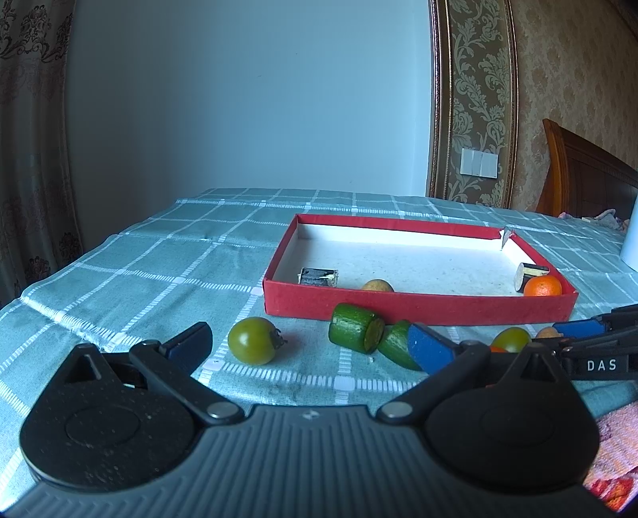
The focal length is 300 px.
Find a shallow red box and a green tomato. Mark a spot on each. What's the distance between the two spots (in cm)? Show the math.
Shallow red box: pixel (455, 261), depth ~ 34.7 cm
Green tomato: pixel (255, 338), depth ~ 18.1 cm
Gap in the image plane ~ 22.3 cm
Depth gap = 34.7 - 18.1 = 16.6 cm
Total distance = sqrt(gap in the image plane**2 + depth gap**2) = sqrt(22.3**2 + 16.6**2) = 27.8 cm
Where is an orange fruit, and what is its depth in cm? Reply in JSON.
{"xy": [546, 285], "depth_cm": 22.1}
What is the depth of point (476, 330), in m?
0.22
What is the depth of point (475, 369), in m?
0.08
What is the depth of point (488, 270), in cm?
32.5
